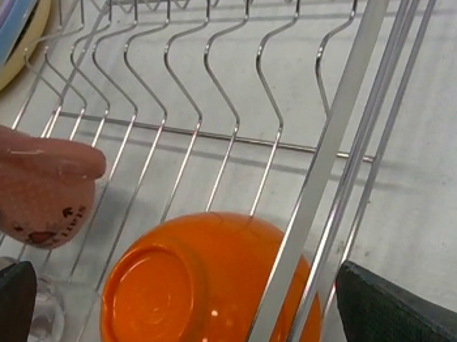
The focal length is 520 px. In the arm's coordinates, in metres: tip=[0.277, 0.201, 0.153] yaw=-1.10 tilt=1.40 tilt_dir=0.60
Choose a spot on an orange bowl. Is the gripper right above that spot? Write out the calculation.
Orange bowl: at (183, 293)
Where the gripper would land: (297, 316)
Gap right in the picture ≈ -0.041 m
Gap up in the picture ≈ 0.012 m
Picture right, in the arm's axes = (cos(yaw), sin(yaw)) = (cos(-1.10), sin(-1.10)) = (0.454, -0.891)
Picture up, in the arm's axes = (-sin(yaw), cos(yaw)) = (0.891, 0.454)
Move = gap right × picture right + gap up × picture up = -0.041 × (0.454, -0.891) + 0.012 × (0.891, 0.454) = (-0.008, 0.042) m
Target = tip + move = (0.277, 0.201) + (-0.008, 0.042) = (0.269, 0.243) m
Length of the move = √((-0.008)² + 0.042²) = 0.043 m
Lined up (within 0.02 m)? 0.043 ≥ 0.02, so no
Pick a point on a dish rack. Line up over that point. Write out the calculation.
Dish rack: at (230, 18)
Where the gripper would land: (297, 316)
Gap right in the picture ≈ -0.052 m
Gap up in the picture ≈ 0.241 m
Picture right, in the arm's axes = (cos(yaw), sin(yaw)) = (cos(-1.10), sin(-1.10)) = (0.454, -0.891)
Picture up, in the arm's axes = (-sin(yaw), cos(yaw)) = (0.891, 0.454)
Move = gap right × picture right + gap up × picture up = -0.052 × (0.454, -0.891) + 0.241 × (0.891, 0.454) = (0.191, 0.156) m
Target = tip + move = (0.277, 0.201) + (0.191, 0.156) = (0.468, 0.357) m
Length of the move = √(0.191² + 0.156²) = 0.247 m
Already lined up (within 0.02 m)? 0.247 ≥ 0.02, so no
